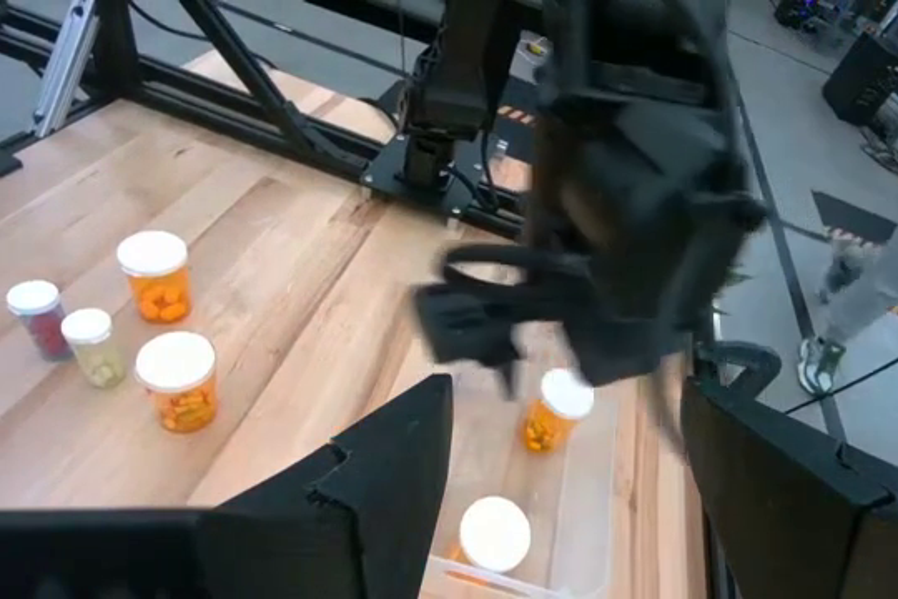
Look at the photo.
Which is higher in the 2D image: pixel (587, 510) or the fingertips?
the fingertips

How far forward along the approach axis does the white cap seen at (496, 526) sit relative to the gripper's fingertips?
175 millimeters

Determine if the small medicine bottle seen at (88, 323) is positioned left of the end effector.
yes

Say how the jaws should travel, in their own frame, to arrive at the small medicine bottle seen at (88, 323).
left by 304 millimeters, down by 84 millimeters, forward by 237 millimeters

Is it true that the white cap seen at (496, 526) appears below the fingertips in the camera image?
yes

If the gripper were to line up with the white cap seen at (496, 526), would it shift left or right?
left

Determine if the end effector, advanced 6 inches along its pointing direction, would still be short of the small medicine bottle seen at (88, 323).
yes

